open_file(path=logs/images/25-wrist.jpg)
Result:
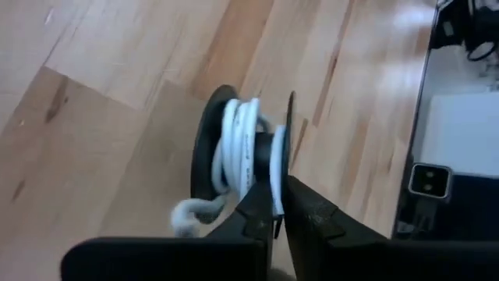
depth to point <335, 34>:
22.1 centimetres.
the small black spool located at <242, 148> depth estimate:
10.6 centimetres.
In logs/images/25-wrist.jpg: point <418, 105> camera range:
39.0 centimetres.
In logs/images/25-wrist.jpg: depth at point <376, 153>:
29.5 centimetres.
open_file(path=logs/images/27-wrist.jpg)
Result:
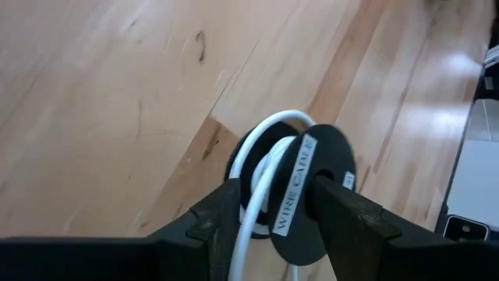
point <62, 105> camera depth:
8.3 centimetres.
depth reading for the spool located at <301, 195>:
11.0 centimetres.
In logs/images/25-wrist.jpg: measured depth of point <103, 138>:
10.9 centimetres.
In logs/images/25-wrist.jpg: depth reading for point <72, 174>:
10.3 centimetres.
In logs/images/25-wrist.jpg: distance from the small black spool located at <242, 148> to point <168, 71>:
5.7 centimetres.
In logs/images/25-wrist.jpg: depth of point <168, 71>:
12.6 centimetres.
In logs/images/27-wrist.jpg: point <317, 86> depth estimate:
16.7 centimetres.
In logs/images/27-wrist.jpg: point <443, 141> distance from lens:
37.8 centimetres.
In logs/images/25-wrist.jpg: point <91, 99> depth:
10.5 centimetres.
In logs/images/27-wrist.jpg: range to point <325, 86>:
17.3 centimetres.
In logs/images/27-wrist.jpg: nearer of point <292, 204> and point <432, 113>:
Point <292, 204>.
